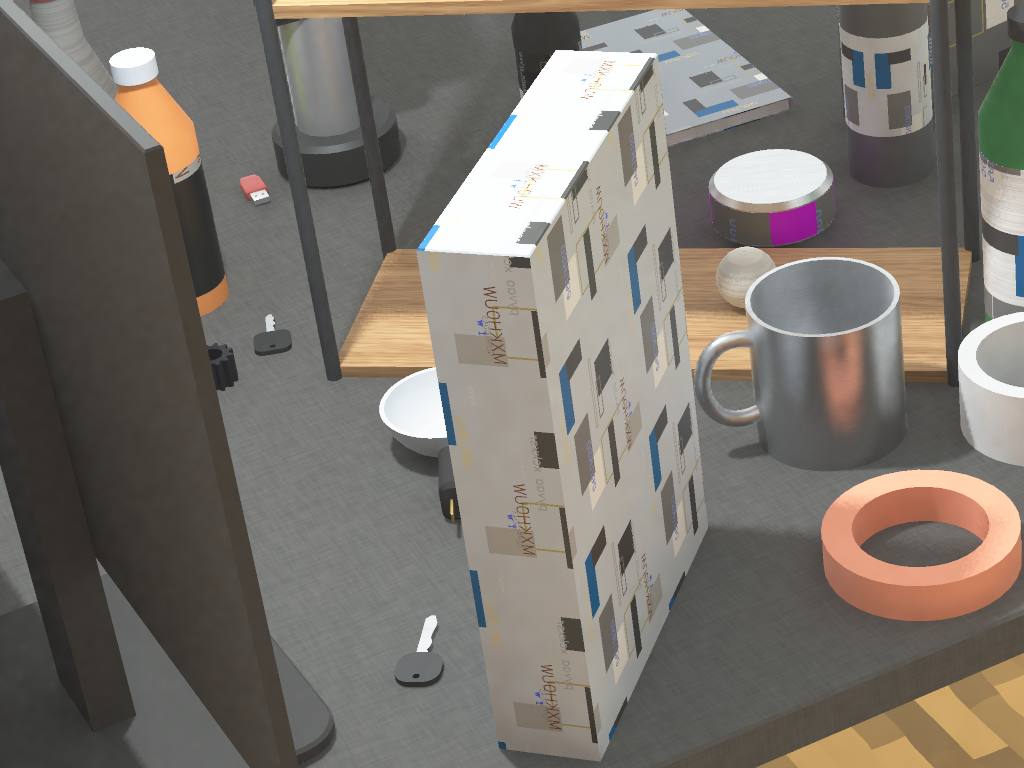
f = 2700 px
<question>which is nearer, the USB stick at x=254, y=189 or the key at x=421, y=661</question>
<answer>The nearer one is the key.</answer>
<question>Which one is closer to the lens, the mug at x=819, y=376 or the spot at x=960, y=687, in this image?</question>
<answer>The mug at x=819, y=376 is in front.</answer>
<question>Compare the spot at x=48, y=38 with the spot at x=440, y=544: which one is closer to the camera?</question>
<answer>Going with the spot at x=48, y=38.</answer>
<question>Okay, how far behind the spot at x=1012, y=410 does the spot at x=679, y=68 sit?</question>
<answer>Depth difference is 0.49 meters.</answer>
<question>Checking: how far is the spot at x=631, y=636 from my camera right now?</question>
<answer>It's 1.44 meters away.</answer>
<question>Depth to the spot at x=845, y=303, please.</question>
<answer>Maybe 1.64 meters.</answer>
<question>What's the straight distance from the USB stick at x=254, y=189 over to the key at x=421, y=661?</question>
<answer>approx 0.59 meters</answer>
